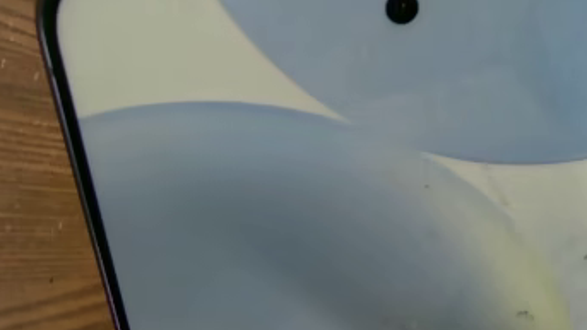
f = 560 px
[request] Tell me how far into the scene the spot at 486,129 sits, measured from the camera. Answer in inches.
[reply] 2.5 in
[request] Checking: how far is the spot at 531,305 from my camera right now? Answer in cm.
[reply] 7.3 cm
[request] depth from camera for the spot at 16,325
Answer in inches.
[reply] 10.6 in
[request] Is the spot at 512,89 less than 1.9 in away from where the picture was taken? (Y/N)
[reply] N
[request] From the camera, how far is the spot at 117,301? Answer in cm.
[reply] 7.9 cm
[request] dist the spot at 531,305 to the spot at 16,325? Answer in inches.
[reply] 10.2 in
